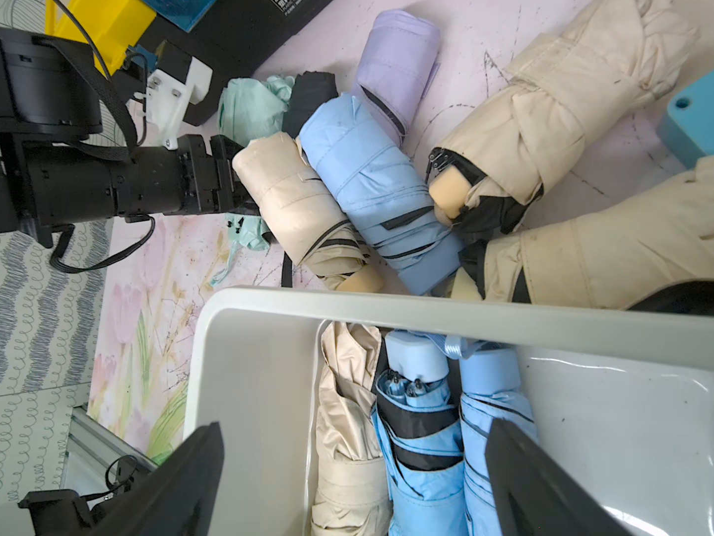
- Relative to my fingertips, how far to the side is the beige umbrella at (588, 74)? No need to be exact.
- 135 mm to the right.
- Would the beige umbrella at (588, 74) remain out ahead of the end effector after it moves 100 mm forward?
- Yes.
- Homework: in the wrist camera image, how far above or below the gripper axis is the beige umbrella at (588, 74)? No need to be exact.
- 87 mm up.
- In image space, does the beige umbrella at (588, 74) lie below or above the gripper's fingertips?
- Above.
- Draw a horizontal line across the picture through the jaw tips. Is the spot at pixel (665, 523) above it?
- No.
